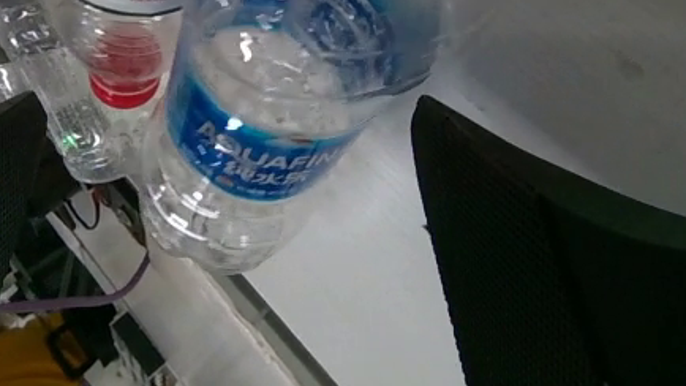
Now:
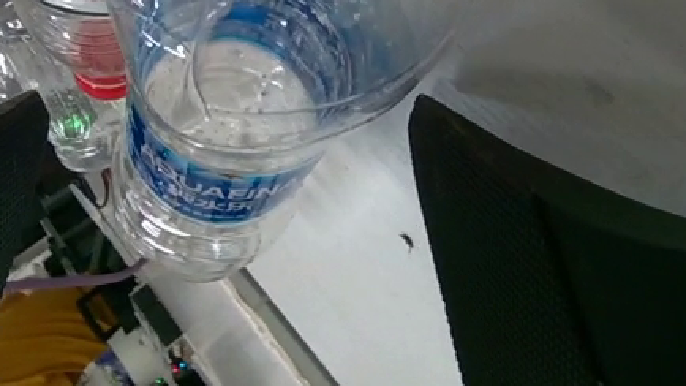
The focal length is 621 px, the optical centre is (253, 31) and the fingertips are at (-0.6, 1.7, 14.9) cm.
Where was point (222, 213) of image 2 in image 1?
[278, 187]
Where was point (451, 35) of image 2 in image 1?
[491, 13]
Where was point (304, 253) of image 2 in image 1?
[315, 255]
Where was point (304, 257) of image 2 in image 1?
[315, 258]
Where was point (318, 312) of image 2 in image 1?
[324, 317]
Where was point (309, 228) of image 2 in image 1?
[324, 227]
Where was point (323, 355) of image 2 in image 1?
[326, 362]
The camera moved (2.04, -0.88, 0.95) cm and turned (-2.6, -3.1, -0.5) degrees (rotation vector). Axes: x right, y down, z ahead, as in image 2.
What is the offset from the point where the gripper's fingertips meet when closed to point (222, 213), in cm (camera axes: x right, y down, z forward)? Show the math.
Match in image 1: (278, 187)
Lens distortion: small
Without the rotation = (278, 187) rotated by (2.6, 3.1, 0.5) degrees = (310, 158)
Disparity in x = 310 - 222 = 88 px
Pixels from centre = 310 - 253 = 57 px
Depth = (focal length × move right - pixels from centre × move ahead) / disparity = (621 × 2.04 - 57 × 0.95) / 88 = (1266.84 - 54.15) / 88 = 1212.69 / 88 = 13.8 cm
Right of the camera = (x - centre x) × depth / focal length = (222 - 253) × 13.8 / 621 = -0.7 cm
Down from the camera = (y - centre y) × depth / focal length = (213 - 31) × 13.8 / 621 = 4.0 cm
Offset = (right, down, depth) - fingertips = (-0.7, 4.0, 13.8) - (-0.6, 1.7, 14.9) = (-0.1, 2.3, -1.1) cm
Is that point where the fingertips would close? maybe
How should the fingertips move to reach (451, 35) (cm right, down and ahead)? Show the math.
Match in image 1: (491, 13)
Lens distortion: small
Without the rotation = (491, 13) rotated by (2.6, 3.1, 0.5) degrees = (531, -14)
Disparity in x = 531 - 451 = 80 px
Pixels from centre = 531 - 253 = 278 px
Depth = (focal length × move right - pixels from centre × move ahead) / disparity = (621 × 2.04 - 278 × 0.95) / 80 = (1266.84 - 264.1) / 80 = 1002.74 / 80 = 12.5 cm
Right of the camera = (x - centre x) × depth / focal length = (451 - 253) × 12.5 / 621 = 4.0 cm
Down from the camera = (y - centre y) × depth / focal length = (35 - 31) × 12.5 / 621 = 0.1 cm
Offset = (right, down, depth) - fingertips = (4.0, 0.1, 12.5) - (-0.6, 1.7, 14.9) = (4.6, -1.6, -2.4) cm
Is that point where the fingertips would close? no
